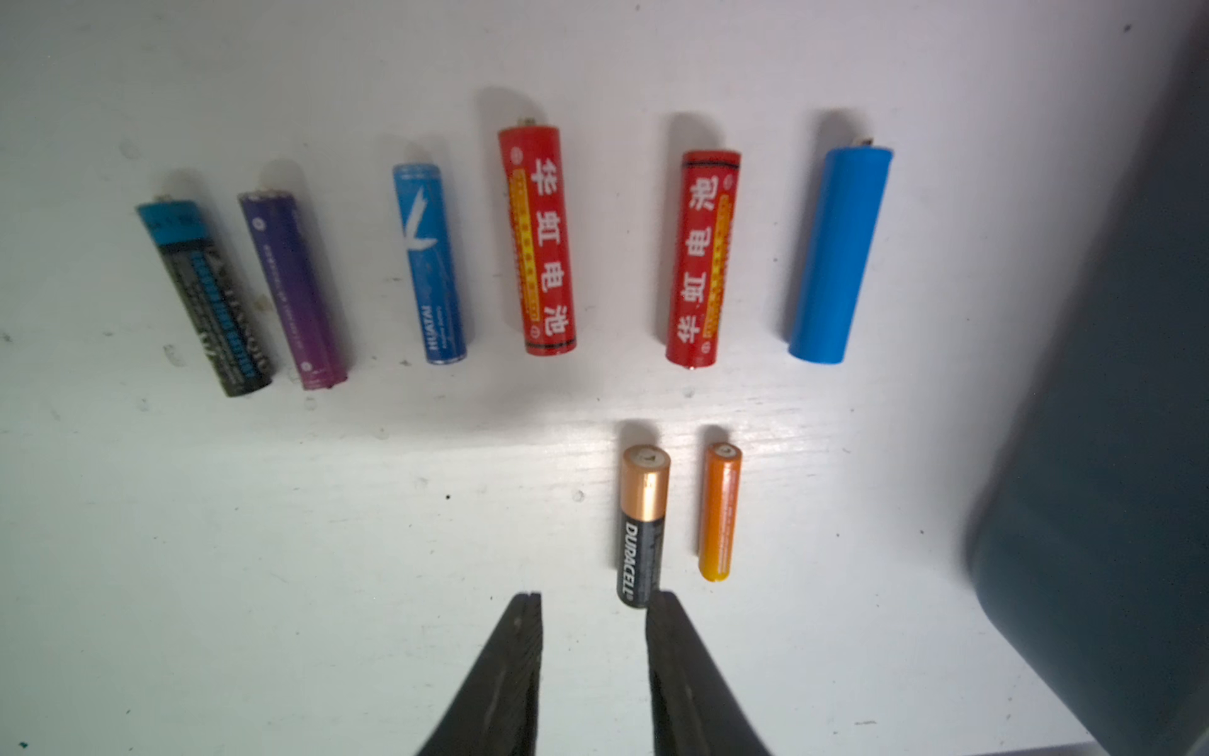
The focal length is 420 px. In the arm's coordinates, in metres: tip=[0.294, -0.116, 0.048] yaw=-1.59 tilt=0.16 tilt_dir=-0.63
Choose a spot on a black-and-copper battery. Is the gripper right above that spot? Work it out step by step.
Black-and-copper battery: pixel (643, 523)
Going straight down, the gripper lands at: (588, 498)
Offset right in the picture ≈ 0.015 m
Offset up in the picture ≈ 0.000 m
Picture right, in the arm's axes = (cos(yaw), sin(yaw)) = (cos(-1.59), sin(-1.59)) = (-0.019, -1.000)
Picture up, in the arm's axes = (-sin(yaw), cos(yaw)) = (1.000, -0.019)
Move = offset right * picture right + offset up * picture up = 0.015 * (-0.019, -1.000) + 0.000 * (1.000, -0.019) = (0.000, -0.015) m
New position = tip + move = (0.294, -0.116) + (0.000, -0.015) = (0.294, -0.131) m
Distance to move = sqrt(0.000^2 + (-0.015)^2) = 0.015 m
Lined up (within 0.02 m)? 0.015 < 0.02, so yes
